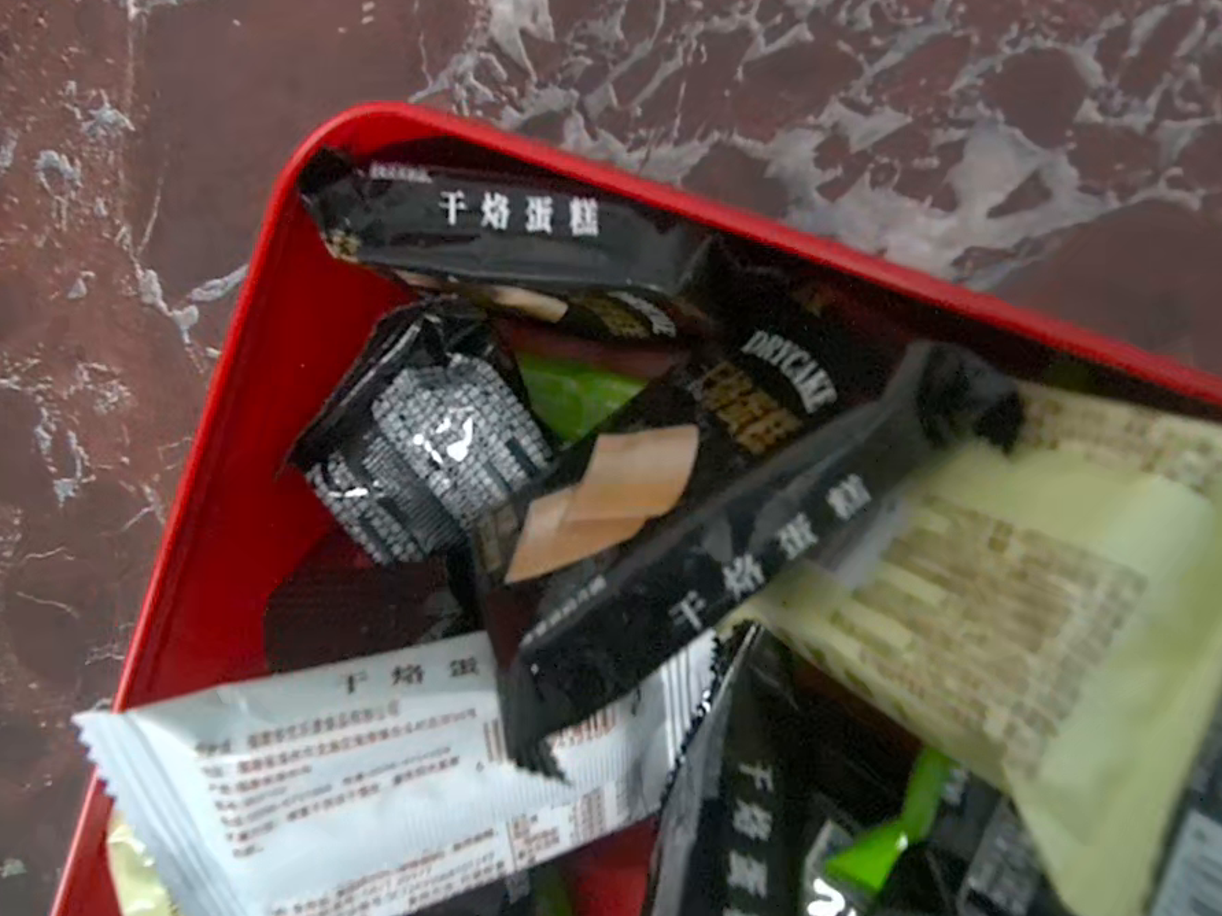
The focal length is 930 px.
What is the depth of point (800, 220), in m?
0.179
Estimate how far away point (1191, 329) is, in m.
0.156
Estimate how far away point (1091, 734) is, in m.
0.095
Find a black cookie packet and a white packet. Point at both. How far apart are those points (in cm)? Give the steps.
Black cookie packet: at (818, 406), depth ≈ 11.9 cm
White packet: at (324, 796), depth ≈ 13.6 cm
Difference across the image ≈ 8.7 cm
Depth difference = 13.6 - 11.9 = 1.7 cm
Total distance = sqrt(difference across the image^2 + depth difference^2) = sqrt(8.7^2 + 1.7^2) = 8.9 cm
